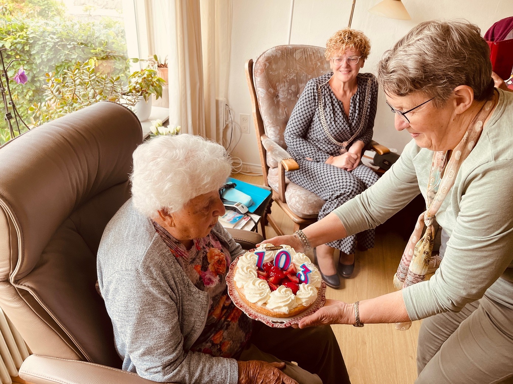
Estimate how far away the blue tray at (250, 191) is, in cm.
222.3
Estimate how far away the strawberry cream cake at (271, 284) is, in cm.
123.6
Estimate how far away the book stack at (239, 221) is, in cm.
193.4
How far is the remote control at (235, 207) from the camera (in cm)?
202.0
